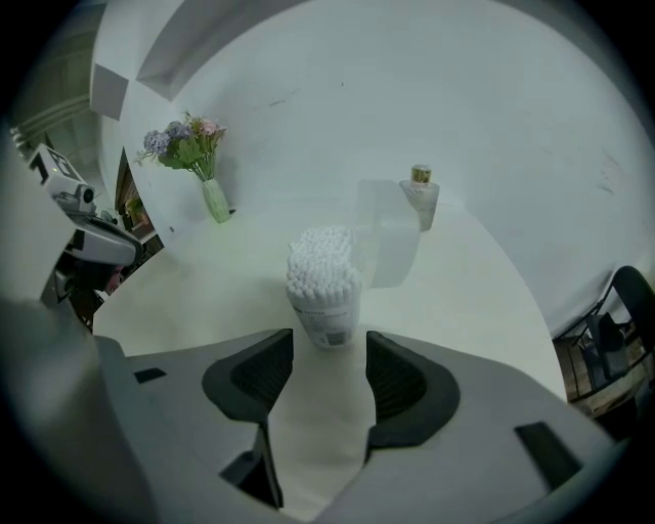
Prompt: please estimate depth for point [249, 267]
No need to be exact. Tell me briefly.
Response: Its depth is about 22cm.

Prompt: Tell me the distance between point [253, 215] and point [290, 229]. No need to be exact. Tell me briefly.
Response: Close to 17cm.

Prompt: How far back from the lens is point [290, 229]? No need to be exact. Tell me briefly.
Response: I'd say 30cm.

